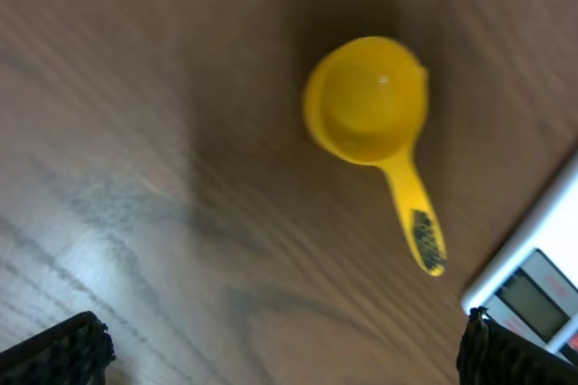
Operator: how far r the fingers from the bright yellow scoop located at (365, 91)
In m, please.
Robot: 0.162
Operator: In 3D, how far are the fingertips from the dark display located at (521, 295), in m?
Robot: 0.217
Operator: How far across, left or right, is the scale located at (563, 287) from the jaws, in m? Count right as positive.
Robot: 0.185
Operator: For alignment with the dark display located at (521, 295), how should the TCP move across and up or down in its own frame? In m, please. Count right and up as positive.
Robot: [0.155, -0.088]
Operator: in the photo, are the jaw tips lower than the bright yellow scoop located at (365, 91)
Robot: yes
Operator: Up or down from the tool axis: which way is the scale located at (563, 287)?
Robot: down
